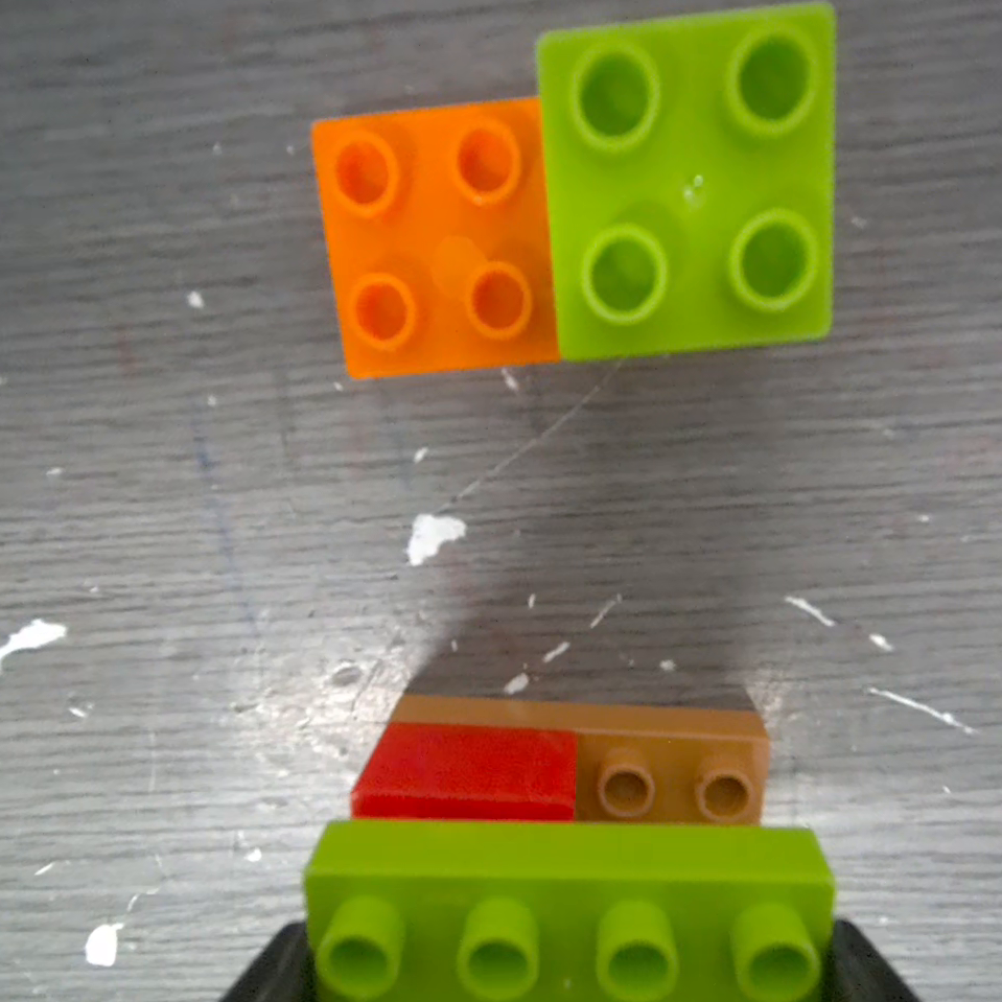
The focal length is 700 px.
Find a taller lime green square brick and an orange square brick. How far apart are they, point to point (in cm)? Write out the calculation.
Taller lime green square brick: at (683, 109), depth ~ 7.1 cm
Orange square brick: at (433, 187), depth ~ 9.2 cm
Gap across the image ~ 3.0 cm
Depth gap = 9.2 - 7.1 = 2.1 cm
Total distance = sqrt(gap across the image**2 + depth gap**2) = sqrt(3.0**2 + 2.1**2) = 3.7 cm
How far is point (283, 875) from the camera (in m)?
0.133
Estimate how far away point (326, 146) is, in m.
0.091
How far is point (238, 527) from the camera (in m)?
0.116
